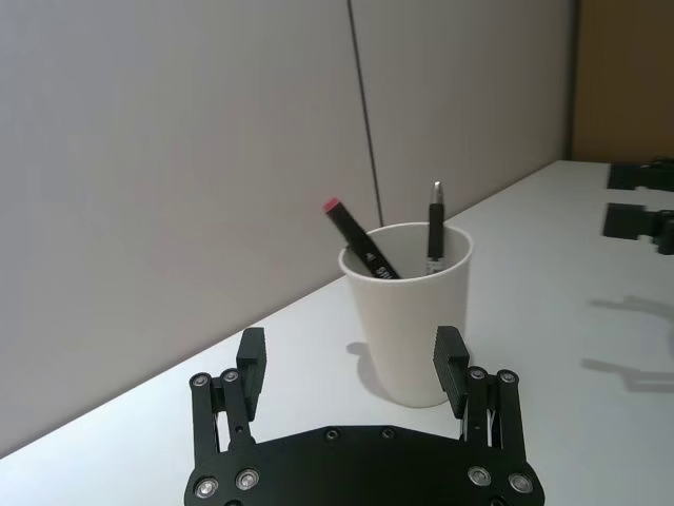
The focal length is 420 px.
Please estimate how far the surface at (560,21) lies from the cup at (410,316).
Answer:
25.5 inches.
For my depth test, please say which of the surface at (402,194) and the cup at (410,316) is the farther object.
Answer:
The surface at (402,194).
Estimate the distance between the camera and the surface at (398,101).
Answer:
19.5 inches.
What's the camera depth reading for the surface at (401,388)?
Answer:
11.6 inches.
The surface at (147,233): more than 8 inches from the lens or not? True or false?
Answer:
True.
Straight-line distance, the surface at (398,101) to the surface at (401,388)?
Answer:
13.5 inches.
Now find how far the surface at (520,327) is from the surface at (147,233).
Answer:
13.2 inches.
